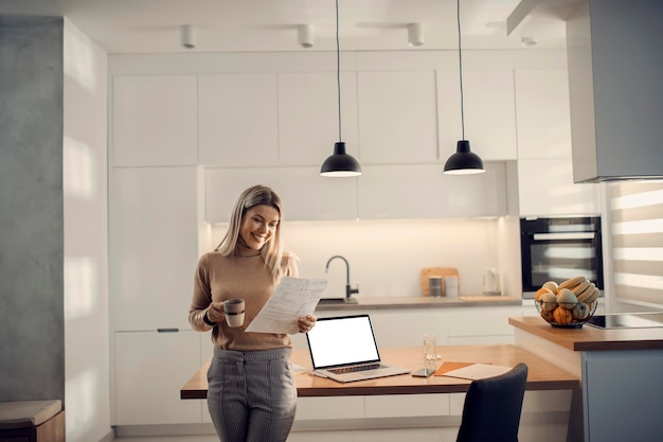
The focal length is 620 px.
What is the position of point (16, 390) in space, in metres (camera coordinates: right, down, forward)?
(-1.89, 1.02, 3.70)

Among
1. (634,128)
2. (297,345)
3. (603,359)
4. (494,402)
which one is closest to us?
(494,402)

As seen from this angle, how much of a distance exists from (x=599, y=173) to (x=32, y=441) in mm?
3251

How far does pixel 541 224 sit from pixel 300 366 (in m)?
2.60

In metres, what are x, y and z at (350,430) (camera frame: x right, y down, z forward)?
(0.14, 1.56, 4.59)

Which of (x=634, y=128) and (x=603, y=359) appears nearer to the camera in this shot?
(x=603, y=359)

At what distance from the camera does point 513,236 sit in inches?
188

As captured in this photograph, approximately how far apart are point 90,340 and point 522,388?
10.1 feet

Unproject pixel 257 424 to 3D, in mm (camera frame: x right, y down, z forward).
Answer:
(-264, 731, 2219)

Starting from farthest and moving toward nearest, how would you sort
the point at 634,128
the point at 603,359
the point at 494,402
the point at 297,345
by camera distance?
the point at 297,345
the point at 634,128
the point at 603,359
the point at 494,402

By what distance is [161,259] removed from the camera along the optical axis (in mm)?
4562

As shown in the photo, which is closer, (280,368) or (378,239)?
(280,368)

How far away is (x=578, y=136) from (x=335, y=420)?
8.75ft

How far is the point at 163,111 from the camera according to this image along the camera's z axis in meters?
4.64

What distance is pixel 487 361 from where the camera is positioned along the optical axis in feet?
9.23

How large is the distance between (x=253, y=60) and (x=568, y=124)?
2452 millimetres

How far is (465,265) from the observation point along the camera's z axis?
5188mm

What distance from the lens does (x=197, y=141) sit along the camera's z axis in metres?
4.64

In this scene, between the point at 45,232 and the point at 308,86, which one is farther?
the point at 308,86

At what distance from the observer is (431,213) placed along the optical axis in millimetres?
4812

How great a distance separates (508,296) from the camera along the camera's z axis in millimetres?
4875

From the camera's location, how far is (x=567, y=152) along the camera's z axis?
4699 millimetres

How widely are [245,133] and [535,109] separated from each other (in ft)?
7.29
